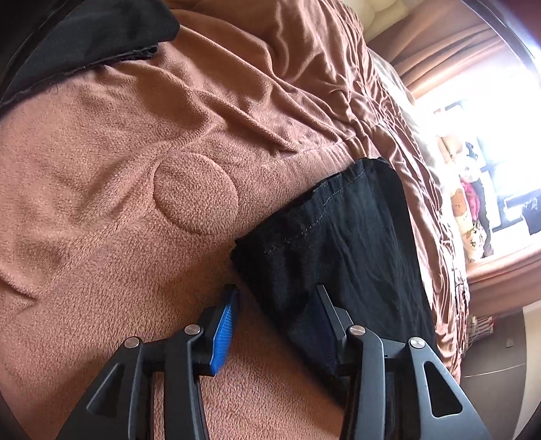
Taking depth into account, what's the distance between the surface at (153, 113) and the surface at (155, 203)? -> About 6.5 cm.
how far is the surface at (429, 123) from the surface at (116, 204) in real life -> About 153.4 cm.
Find the satin brown bedspread and give the pixel. It may not be in the frame, in which case answer "absent". -> (390, 101)
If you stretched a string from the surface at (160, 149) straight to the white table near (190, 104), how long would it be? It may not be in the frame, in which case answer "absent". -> absent
Point to a leg hem. It may not be in the frame, in which case answer "absent". -> (339, 230)
